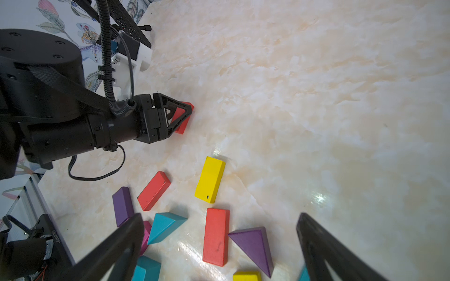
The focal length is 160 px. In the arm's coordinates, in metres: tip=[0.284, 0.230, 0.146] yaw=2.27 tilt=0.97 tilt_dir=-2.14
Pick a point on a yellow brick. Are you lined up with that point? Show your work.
Yellow brick: pixel (207, 189)
Where the gripper would land if lowered vertically: (261, 220)
Offset right in the picture ~ -0.075 m
Offset up in the picture ~ 0.037 m
Picture right, in the arm's axes = (cos(yaw), sin(yaw)) = (cos(2.27), sin(2.27)) = (-0.644, 0.765)
Picture up, in the arm's axes = (-sin(yaw), cos(yaw)) = (-0.765, -0.644)
Move = offset right * picture right + offset up * picture up = -0.075 * (-0.644, 0.765) + 0.037 * (-0.765, -0.644) = (0.020, -0.081) m
Goal = tip + move = (0.284, 0.230) + (0.020, -0.081) = (0.304, 0.149) m
Distance to move = sqrt(0.020**2 + (-0.081)**2) = 0.083 m
Lined up (within 0.02 m)? 0.083 >= 0.02, so no
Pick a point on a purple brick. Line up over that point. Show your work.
Purple brick: pixel (124, 211)
Where the gripper would land if lowered vertically: (261, 220)
Offset right in the picture ~ -0.246 m
Offset up in the picture ~ 0.009 m
Picture right, in the arm's axes = (cos(yaw), sin(yaw)) = (cos(2.27), sin(2.27)) = (-0.644, 0.765)
Picture up, in the arm's axes = (-sin(yaw), cos(yaw)) = (-0.765, -0.644)
Move = offset right * picture right + offset up * picture up = -0.246 * (-0.644, 0.765) + 0.009 * (-0.765, -0.644) = (0.152, -0.194) m
Goal = tip + move = (0.284, 0.230) + (0.152, -0.194) = (0.436, 0.036) m
Distance to move = sqrt(0.152**2 + (-0.194)**2) = 0.246 m
Lined up before the move (within 0.02 m)? 0.246 >= 0.02, so no
